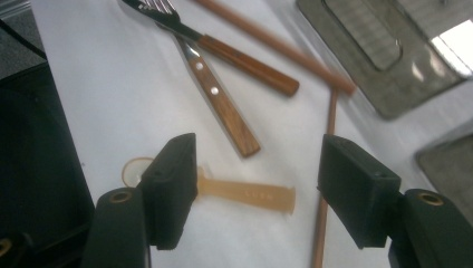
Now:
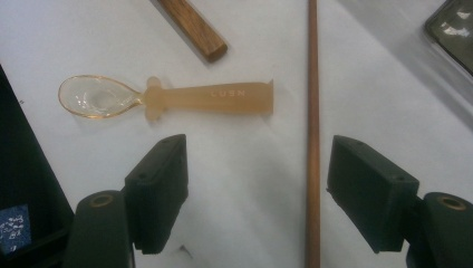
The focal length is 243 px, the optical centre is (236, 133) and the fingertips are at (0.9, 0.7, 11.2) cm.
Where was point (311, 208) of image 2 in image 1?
out of view
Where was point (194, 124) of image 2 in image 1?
[225, 209]
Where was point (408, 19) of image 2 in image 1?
[404, 146]
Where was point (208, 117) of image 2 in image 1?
[237, 205]
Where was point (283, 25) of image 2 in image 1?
[307, 134]
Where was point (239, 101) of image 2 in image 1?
[266, 201]
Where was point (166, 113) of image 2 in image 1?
[204, 197]
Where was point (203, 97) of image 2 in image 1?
[238, 194]
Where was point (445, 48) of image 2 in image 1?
[429, 178]
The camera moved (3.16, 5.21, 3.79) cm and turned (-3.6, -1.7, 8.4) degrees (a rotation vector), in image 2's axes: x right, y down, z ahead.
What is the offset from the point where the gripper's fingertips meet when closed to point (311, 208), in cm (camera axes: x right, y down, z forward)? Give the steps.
Match in image 1: out of view, so can't triangulate
Depth ~ 13.6 cm
Right of the camera = (x - centre x) * depth / focal length = (311 - 236) * 13.6 / 243 = 4.2 cm
Down from the camera = (y - centre y) * depth / focal length = (208 - 133) * 13.6 / 243 = 4.2 cm
From the fingertips = (right, down, depth) - fingertips = (4.2, 4.2, 13.6) - (0.9, 0.7, 11.2) = (3.3, 3.5, 2.4) cm
Between the fingers? no
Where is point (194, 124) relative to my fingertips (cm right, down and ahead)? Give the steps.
Match in image 1: (225, 209)
Lens distortion: small
With the camera's turn undone = (225, 209) rotated by (3.6, 1.7, -8.4) degrees = (242, 193)
Disparity in y = 193 - 124 = 69 px
Pixels from centre = 193 - 133 = 60 px
Depth = (focal length * move down - pixels from centre * move ahead) / disparity = (243 * 5.21 - 60 * 3.79) / 69 = (1266.03 - 227.4) / 69 = 1038.63 / 69 = 15.1 cm
Right of the camera = (x - centre x) * depth / focal length = (194 - 236) * 15.1 / 243 = -2.6 cm
Down from the camera = (y - centre y) * depth / focal length = (124 - 133) * 15.1 / 243 = -0.6 cm
From the fingertips = (right, down, depth) - fingertips = (-2.6, -0.6, 15.1) - (0.9, 0.7, 11.2) = (-3.5, -1.3, 3.9) cm
Between the fingers? no
